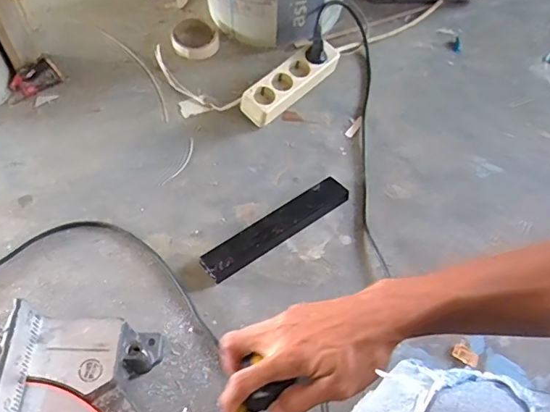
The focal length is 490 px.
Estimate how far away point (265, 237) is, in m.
0.737
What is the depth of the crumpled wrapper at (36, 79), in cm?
90.2
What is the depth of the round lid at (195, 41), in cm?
94.0
